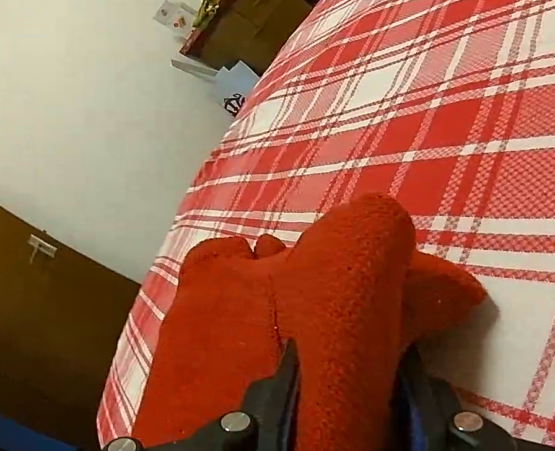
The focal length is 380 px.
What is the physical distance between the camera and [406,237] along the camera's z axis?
10.3 cm

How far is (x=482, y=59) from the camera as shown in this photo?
0.176 metres

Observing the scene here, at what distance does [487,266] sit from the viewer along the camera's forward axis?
11.8cm

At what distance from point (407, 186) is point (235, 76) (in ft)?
6.086

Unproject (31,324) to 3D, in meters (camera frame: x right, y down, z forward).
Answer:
(-1.214, 0.440, 1.506)

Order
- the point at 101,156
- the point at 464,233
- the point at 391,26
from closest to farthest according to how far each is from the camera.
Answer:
the point at 464,233 → the point at 391,26 → the point at 101,156

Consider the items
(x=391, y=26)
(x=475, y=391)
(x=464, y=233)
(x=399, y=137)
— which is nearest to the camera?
(x=475, y=391)

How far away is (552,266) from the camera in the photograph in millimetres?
96

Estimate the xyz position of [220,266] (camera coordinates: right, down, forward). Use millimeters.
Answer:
(-33, 23, 214)

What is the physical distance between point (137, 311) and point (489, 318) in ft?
1.516

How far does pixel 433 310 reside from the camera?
0.106 meters

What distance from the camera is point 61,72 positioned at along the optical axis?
1.623 meters

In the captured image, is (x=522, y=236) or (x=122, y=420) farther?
(x=122, y=420)

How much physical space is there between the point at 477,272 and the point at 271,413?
0.089 metres

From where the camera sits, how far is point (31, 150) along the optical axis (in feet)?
5.232

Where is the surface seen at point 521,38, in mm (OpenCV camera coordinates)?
(126, -106, 156)

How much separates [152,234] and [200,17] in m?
1.084

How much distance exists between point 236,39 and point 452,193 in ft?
5.689

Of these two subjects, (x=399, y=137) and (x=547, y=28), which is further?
(x=399, y=137)

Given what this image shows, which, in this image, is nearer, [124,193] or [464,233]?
[464,233]

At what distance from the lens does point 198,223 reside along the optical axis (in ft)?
1.392

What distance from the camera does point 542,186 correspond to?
11.2cm

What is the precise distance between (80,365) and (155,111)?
4.347 feet
